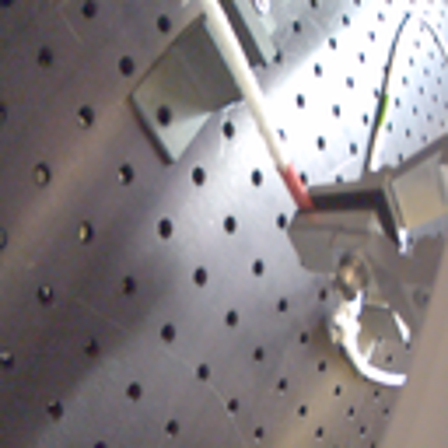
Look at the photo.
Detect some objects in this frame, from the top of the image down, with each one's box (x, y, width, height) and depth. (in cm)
gray metal block: [224, 0, 52, 66]; 15.0 cm
white cable: [326, 294, 80, 94]; 21.5 cm

